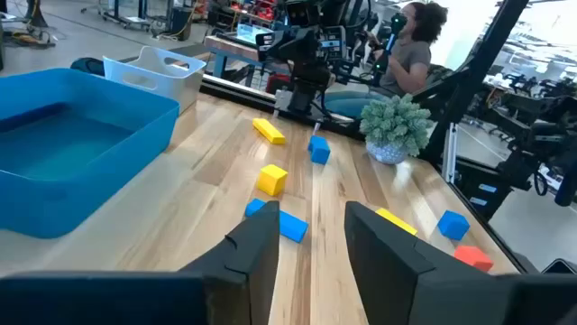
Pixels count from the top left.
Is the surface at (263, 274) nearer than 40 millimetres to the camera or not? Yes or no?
No
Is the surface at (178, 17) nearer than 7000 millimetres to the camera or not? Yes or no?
Yes
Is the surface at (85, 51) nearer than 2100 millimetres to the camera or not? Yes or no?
No
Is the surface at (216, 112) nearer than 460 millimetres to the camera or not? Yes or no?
No
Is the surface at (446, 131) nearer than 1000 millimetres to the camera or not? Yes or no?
Yes
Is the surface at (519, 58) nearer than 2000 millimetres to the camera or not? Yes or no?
No
